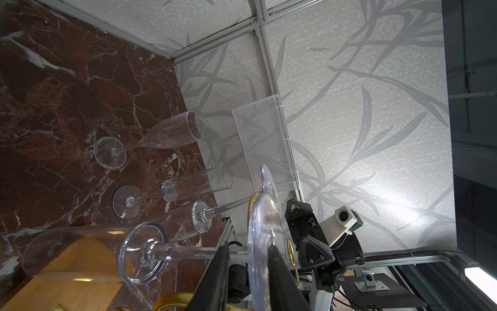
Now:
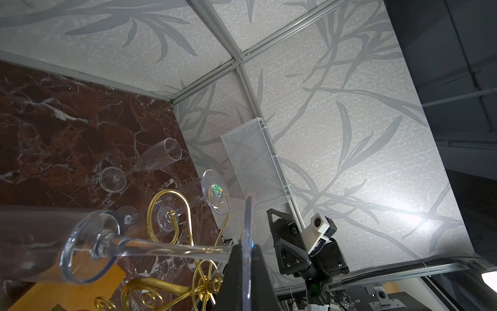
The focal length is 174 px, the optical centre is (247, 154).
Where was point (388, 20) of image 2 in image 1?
[439, 1]
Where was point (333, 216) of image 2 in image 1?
[337, 205]
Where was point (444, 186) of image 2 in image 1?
[447, 187]
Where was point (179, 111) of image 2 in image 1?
[180, 73]
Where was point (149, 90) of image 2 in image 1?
[147, 42]
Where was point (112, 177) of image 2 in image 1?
[110, 150]
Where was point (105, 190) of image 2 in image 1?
[102, 167]
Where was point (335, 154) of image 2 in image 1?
[350, 144]
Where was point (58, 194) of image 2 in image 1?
[42, 171]
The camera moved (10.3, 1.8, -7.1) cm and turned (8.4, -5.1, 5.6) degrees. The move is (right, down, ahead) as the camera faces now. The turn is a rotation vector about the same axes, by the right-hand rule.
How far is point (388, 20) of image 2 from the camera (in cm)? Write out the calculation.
Match in image 1: (439, 1)
Lens distortion: small, but non-square pixels can throw off triangulation
Depth ≈ 64.5 cm
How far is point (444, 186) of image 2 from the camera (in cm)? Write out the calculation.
Match in image 1: (447, 187)
Lens distortion: small
With the camera's turn undone = (447, 187) rotated by (-8.4, 5.1, -5.6) degrees = (499, 196)
Shift in x = 499 − 444 = 55 px
Pixels from centre = 499 − 247 = 252 px
Depth = (focal length × move right − pixels from centre × move ahead) / shift = (174 × 10.3 − 252 × (-7.1)) / 55 = (1792.2 − (-1789.2)) / 55 = 3581.4 / 55 = 65.1 cm
